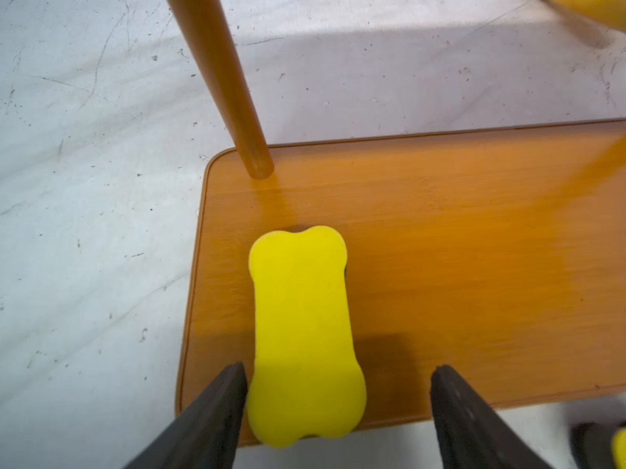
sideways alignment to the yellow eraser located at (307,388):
1.2cm to the left
